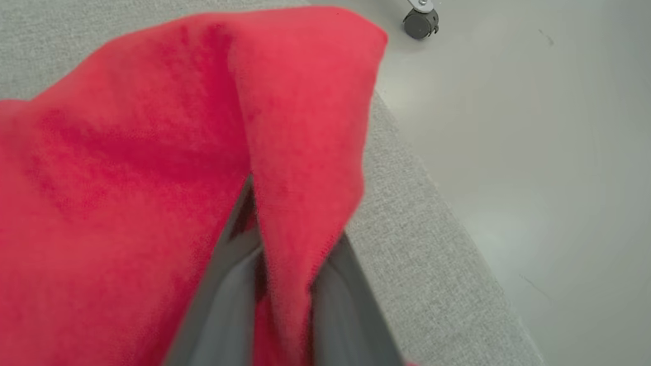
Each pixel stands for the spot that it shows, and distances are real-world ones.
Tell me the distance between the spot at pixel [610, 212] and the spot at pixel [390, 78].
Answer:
37.5cm.
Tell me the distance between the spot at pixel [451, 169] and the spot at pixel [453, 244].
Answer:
43.6cm.
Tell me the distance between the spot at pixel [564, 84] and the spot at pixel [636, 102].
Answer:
14.9cm.
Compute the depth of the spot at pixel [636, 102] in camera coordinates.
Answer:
78.6cm.
